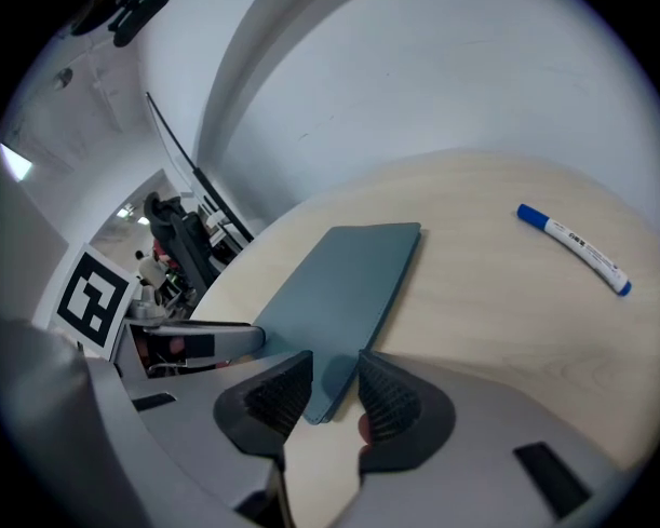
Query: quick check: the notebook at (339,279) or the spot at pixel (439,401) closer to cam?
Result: The spot at pixel (439,401).
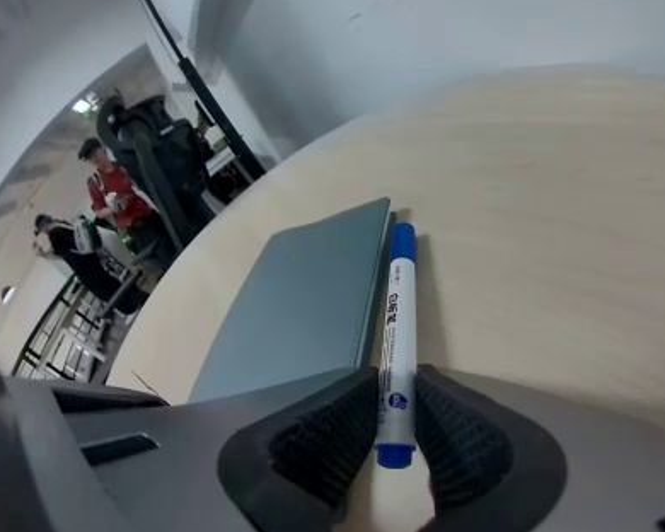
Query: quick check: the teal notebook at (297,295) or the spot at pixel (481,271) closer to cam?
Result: The spot at pixel (481,271).
